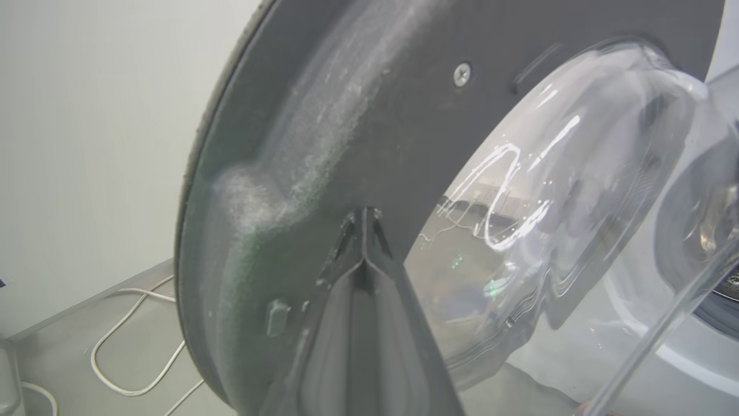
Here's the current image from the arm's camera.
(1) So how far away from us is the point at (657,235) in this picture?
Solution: around 370 mm
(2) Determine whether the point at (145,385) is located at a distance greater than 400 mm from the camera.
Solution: yes
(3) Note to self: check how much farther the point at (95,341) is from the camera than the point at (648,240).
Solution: around 288 mm
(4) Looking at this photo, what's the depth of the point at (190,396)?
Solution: around 552 mm
